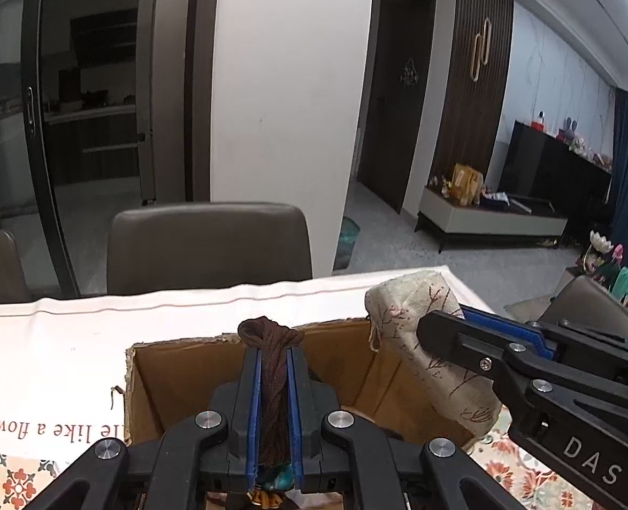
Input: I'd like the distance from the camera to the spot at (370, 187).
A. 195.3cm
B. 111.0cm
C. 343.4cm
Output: C
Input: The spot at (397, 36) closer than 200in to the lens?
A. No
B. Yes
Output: B
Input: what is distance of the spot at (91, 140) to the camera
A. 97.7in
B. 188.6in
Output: A
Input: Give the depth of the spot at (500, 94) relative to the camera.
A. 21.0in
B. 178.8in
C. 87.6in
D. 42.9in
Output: C
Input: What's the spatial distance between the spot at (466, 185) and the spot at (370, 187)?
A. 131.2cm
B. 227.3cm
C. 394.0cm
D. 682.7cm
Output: A
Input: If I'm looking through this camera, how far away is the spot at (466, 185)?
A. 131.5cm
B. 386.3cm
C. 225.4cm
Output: C
